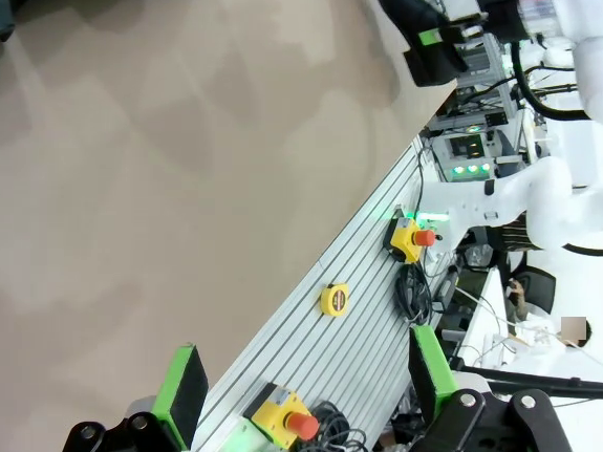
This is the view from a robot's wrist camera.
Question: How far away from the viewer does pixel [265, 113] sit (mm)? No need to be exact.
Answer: 416 mm

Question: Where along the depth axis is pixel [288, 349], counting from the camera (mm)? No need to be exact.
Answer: 628 mm

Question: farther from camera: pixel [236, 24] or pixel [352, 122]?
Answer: pixel [352, 122]

